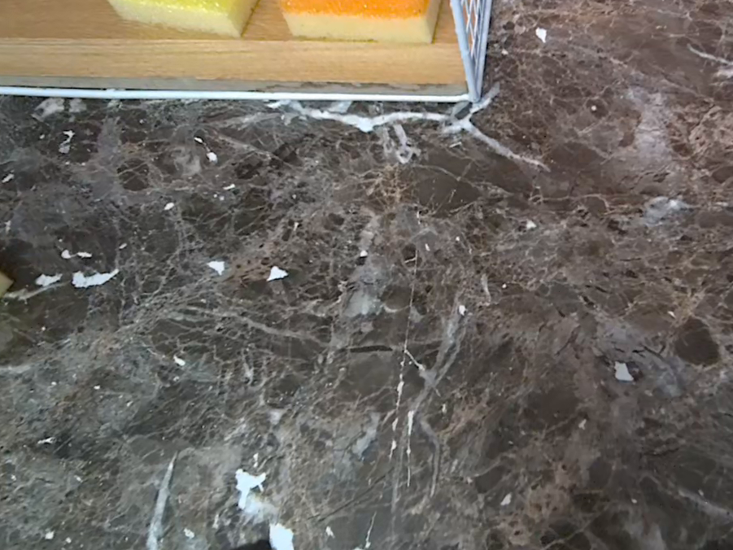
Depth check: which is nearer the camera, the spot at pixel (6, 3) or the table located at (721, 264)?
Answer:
the table located at (721, 264)
